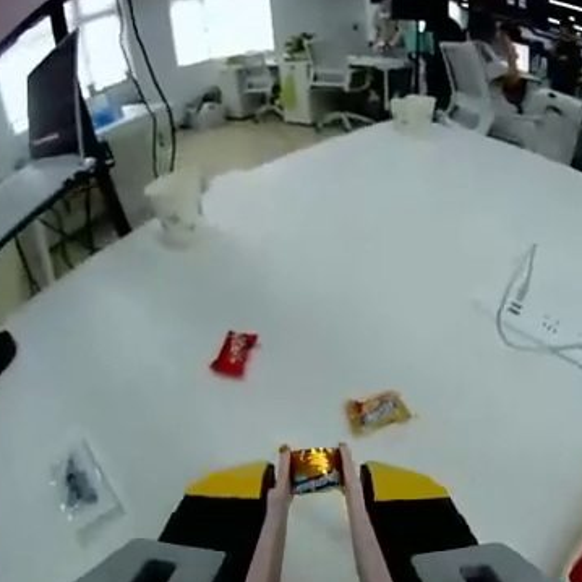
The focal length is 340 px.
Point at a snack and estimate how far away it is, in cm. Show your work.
Location: (383, 409)
Opposite edges: (349, 419), (402, 403)
Apparent size = sqrt((402 - 349)^2 + (419 - 403)^2) = 55 px
Actual size: about 4.1 cm
Distance from the camera = focal length * actual size / apparent size = 340 * 4.1 / 55 = 25.3 cm
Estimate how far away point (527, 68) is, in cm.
174.6
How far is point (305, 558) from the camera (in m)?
0.170
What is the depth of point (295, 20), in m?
4.150
